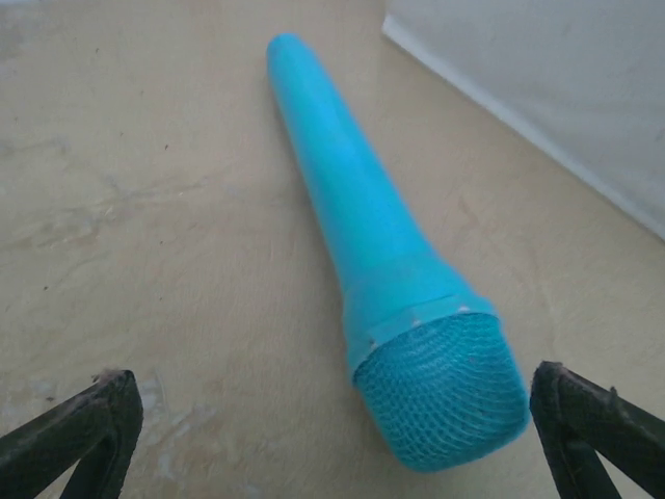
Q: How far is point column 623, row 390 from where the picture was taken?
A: About 14.1 centimetres.
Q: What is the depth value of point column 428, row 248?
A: Maybe 13.6 centimetres.
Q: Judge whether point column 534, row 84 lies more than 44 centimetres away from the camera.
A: No.
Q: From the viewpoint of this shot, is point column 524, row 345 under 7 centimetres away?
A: No.
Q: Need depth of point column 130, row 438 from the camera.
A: About 9.2 centimetres from the camera.
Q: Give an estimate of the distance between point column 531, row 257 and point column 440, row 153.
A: Around 7.3 centimetres, point to point.
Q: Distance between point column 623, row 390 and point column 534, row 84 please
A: Around 15.0 centimetres.
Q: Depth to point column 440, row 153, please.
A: About 21.5 centimetres from the camera.
